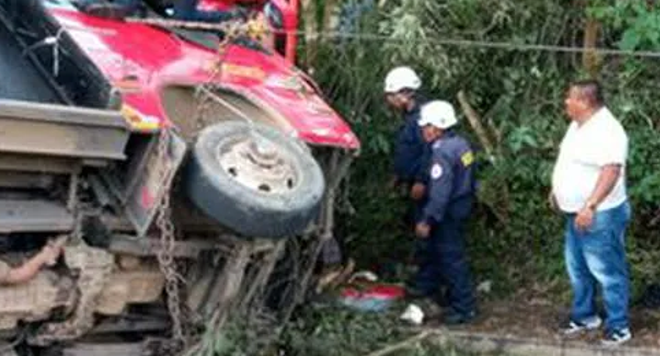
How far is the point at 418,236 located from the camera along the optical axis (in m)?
7.36

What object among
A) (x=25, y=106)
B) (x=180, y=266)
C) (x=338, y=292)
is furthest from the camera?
(x=338, y=292)

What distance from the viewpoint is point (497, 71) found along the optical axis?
8.64m

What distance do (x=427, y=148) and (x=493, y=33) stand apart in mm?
1633

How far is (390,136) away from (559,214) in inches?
45.3

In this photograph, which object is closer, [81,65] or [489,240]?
[81,65]

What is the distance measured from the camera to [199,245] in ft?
18.9

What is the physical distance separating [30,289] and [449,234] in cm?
280

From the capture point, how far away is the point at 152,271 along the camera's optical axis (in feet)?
18.7

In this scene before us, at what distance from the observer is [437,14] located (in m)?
8.27

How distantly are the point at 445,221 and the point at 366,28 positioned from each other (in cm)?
168

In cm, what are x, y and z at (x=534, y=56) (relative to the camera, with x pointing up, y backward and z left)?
(81, -858, -136)

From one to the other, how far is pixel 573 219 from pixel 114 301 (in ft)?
8.39

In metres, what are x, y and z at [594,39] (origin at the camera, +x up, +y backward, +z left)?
(0.90, -8.36, -1.72)

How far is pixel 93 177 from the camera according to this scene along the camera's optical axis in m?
5.52

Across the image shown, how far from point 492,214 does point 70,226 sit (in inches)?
140

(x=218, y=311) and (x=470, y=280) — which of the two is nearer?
(x=218, y=311)

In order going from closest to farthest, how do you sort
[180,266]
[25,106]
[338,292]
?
[25,106] → [180,266] → [338,292]

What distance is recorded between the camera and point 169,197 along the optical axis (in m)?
5.42

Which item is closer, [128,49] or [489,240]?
[128,49]

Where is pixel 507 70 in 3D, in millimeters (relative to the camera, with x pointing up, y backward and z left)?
(719, -8599, -1183)

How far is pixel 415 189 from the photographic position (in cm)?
735

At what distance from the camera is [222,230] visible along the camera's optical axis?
573 centimetres
